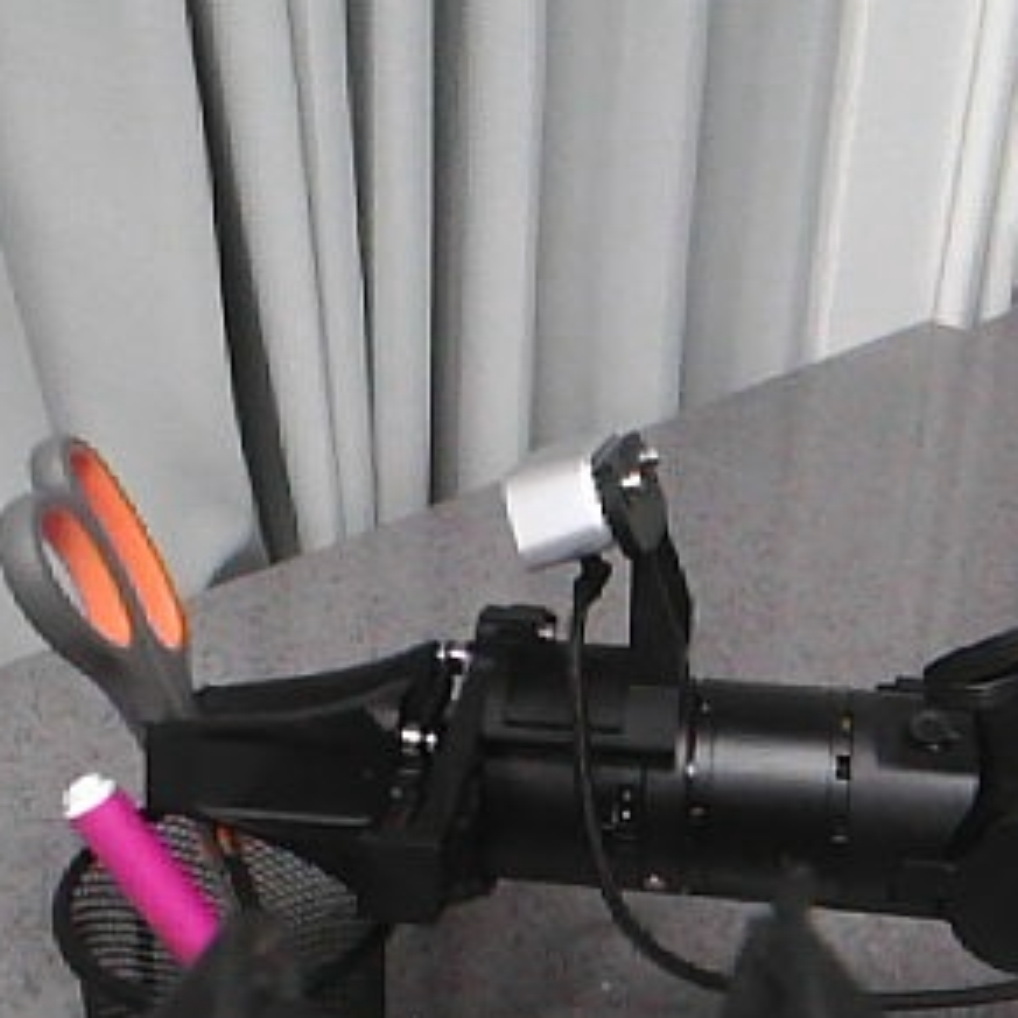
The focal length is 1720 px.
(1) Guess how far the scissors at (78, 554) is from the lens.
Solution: 0.411 m
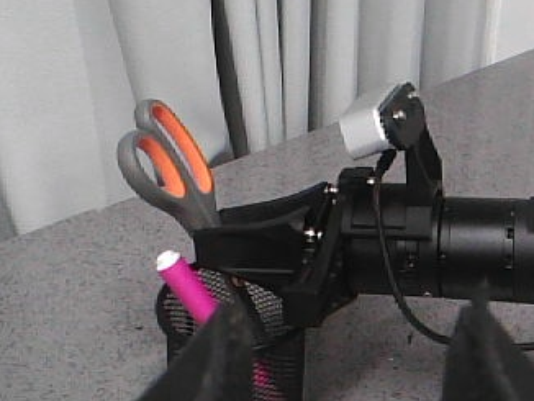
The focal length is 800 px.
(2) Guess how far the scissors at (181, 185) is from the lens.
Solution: 0.438 m
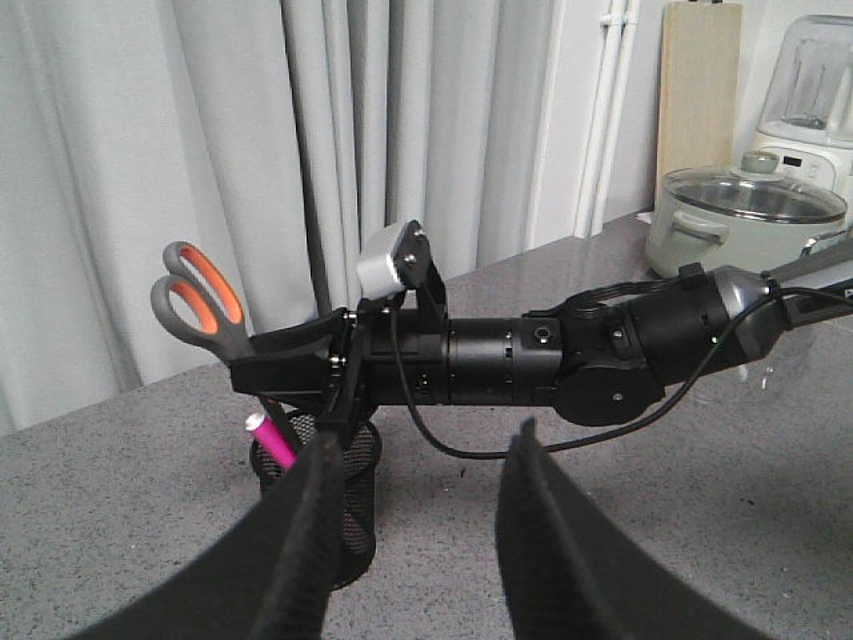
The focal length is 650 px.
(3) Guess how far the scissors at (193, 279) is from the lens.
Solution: 0.383 m
